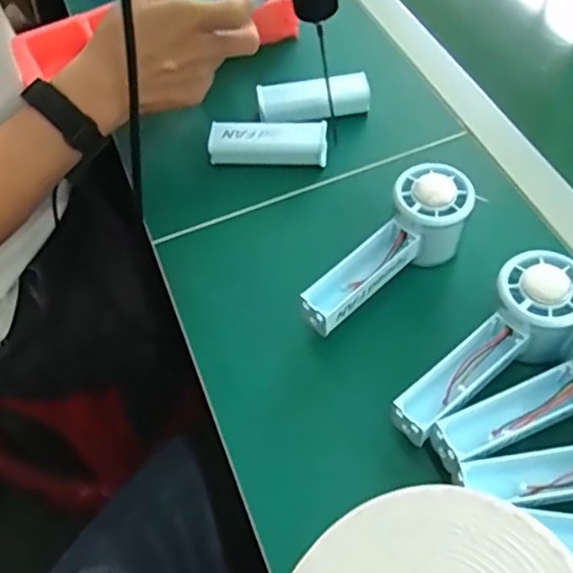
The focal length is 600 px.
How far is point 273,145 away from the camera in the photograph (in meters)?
0.52

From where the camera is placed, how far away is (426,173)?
0.45 metres

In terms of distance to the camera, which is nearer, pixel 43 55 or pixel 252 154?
pixel 252 154

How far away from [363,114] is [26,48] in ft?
1.12

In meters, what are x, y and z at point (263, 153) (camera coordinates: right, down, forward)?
(-0.020, -0.115, 0.524)

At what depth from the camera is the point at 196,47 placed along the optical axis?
1.590 ft

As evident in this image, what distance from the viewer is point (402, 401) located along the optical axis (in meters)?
0.37

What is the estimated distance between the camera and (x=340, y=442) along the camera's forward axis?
475 mm

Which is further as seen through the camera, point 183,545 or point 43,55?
point 43,55

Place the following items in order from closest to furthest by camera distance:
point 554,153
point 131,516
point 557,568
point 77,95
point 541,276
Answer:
point 557,568 → point 541,276 → point 77,95 → point 131,516 → point 554,153

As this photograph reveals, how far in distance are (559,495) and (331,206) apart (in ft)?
0.92

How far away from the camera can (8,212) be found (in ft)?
1.57

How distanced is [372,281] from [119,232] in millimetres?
291

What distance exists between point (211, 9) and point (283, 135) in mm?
115

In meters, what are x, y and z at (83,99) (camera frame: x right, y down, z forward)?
(-0.158, -0.145, 0.469)

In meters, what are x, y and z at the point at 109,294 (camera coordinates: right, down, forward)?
(-0.182, 0.008, 0.621)

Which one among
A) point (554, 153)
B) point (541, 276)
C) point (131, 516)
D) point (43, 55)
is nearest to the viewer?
point (541, 276)

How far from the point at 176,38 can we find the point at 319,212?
180 millimetres

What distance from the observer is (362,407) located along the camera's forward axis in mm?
463

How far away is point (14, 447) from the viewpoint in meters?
1.09

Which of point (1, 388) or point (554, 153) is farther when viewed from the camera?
point (554, 153)

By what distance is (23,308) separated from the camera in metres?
0.61

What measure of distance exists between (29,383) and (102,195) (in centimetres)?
23.8
